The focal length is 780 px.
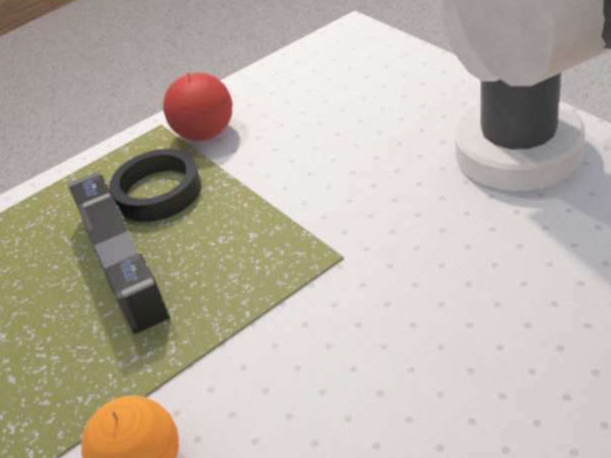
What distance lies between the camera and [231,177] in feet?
2.867

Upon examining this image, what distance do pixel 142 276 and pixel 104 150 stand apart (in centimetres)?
30.9

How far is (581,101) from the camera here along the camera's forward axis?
94.71 inches

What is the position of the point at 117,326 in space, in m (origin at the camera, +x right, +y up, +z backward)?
(-0.176, -0.092, -0.730)

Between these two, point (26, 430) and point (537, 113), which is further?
point (537, 113)

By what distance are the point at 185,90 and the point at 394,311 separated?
1.209 feet

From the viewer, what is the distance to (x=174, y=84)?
35.46 inches

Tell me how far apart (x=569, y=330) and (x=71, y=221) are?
0.528m

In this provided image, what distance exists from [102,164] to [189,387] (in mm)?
369

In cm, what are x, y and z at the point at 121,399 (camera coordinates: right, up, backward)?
(-14.0, -12.9, -59.2)

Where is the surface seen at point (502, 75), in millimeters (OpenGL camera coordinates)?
(127, 99, -506)

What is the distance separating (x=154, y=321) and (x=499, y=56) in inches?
15.57

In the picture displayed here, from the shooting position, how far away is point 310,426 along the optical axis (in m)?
0.621

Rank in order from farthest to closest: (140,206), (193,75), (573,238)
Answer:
(193,75) → (140,206) → (573,238)

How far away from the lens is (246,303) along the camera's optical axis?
727 mm

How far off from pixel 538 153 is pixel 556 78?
75 mm

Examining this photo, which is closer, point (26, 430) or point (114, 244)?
point (26, 430)

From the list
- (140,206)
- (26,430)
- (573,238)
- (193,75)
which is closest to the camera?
(26,430)

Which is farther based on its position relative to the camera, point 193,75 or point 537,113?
point 193,75

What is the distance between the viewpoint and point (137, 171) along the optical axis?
0.889 metres

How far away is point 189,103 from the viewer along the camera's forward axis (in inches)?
34.72

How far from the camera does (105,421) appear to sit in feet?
1.880

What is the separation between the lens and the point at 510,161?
30.27 inches
